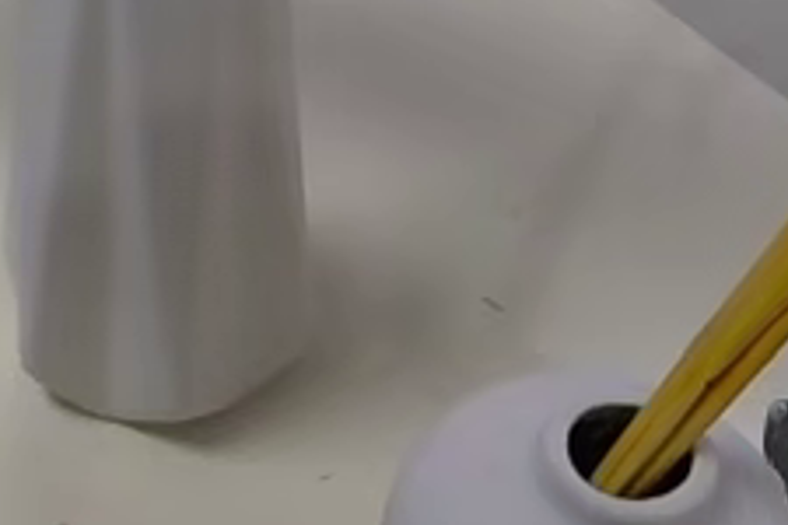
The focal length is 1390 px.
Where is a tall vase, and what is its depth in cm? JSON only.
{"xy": [155, 148], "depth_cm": 27.5}
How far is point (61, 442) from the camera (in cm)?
32.2
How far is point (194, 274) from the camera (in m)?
0.296
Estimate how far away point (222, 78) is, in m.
0.271
